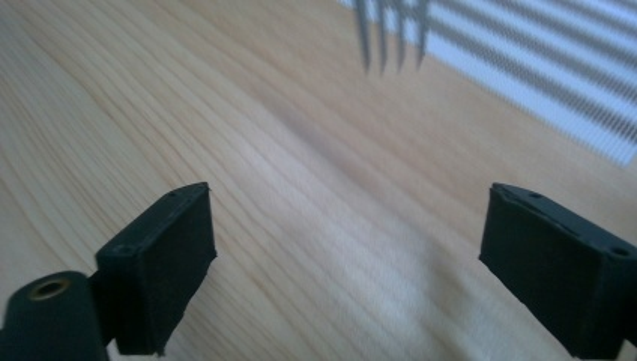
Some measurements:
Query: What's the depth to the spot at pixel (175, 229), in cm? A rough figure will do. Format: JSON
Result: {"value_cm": 7}
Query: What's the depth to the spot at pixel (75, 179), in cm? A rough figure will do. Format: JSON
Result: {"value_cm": 14}
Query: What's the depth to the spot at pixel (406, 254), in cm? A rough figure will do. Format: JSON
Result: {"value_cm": 12}
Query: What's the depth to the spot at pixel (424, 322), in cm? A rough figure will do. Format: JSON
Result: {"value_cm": 11}
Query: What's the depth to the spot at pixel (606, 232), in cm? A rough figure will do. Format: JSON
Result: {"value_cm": 7}
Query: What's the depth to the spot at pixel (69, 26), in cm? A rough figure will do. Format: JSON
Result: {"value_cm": 18}
